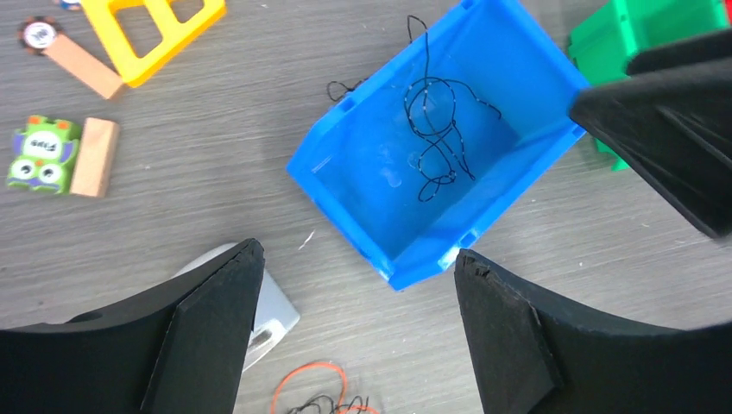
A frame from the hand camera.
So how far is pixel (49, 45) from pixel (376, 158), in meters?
0.340 metres
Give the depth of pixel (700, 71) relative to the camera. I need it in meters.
0.136 metres
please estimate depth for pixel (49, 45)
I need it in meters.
0.361 metres
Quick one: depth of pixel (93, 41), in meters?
0.373 metres
